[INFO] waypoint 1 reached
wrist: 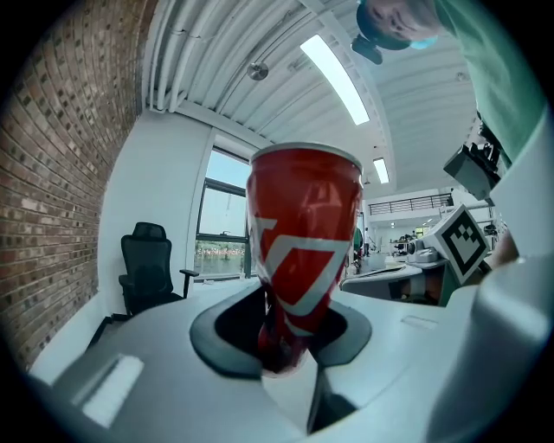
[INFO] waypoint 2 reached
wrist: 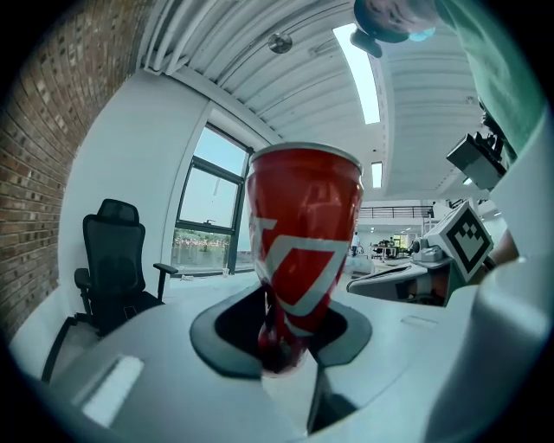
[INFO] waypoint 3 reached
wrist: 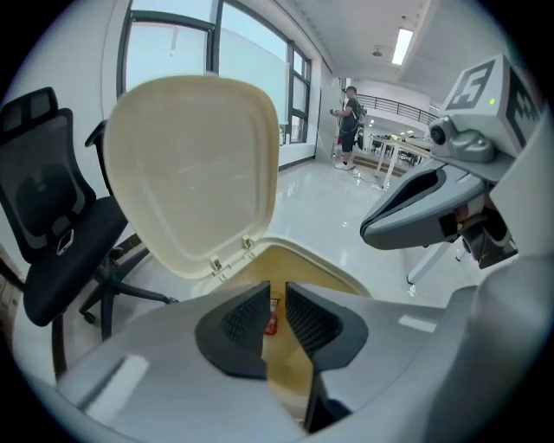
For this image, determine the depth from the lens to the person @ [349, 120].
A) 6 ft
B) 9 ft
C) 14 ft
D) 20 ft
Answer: A)
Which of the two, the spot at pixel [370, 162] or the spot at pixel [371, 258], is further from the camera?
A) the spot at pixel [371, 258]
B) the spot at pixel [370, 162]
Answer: B)
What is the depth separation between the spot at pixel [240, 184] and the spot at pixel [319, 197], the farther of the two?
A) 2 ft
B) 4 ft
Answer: B)
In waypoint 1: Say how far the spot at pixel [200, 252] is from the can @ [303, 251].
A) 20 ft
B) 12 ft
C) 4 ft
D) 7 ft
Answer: D)
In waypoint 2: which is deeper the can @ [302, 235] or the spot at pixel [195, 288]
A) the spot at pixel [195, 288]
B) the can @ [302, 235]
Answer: A)
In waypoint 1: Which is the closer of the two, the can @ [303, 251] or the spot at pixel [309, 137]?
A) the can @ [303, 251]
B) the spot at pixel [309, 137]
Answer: A)
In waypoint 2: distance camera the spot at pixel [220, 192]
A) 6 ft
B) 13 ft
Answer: A)
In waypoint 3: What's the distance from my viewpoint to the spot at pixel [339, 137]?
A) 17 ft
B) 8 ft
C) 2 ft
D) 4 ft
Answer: B)
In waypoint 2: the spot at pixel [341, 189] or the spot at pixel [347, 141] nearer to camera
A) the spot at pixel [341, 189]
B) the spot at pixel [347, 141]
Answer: A)
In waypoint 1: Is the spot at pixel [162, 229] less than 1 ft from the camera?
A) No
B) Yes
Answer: A)
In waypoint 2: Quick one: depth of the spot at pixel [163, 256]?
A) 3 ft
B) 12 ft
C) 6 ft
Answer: A)
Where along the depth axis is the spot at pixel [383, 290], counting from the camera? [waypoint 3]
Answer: 2 ft.
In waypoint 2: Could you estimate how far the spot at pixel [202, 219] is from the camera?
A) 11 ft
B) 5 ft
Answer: B)
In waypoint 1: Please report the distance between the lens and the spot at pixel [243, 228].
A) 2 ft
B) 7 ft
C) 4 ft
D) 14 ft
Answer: B)
